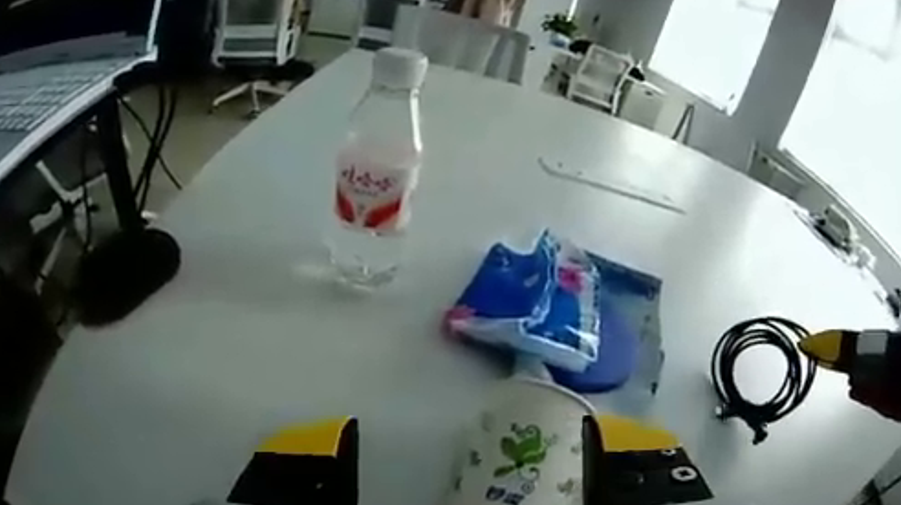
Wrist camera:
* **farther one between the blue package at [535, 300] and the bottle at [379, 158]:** the blue package
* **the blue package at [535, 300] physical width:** 4.2 inches
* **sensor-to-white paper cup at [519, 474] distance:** 6.0 inches
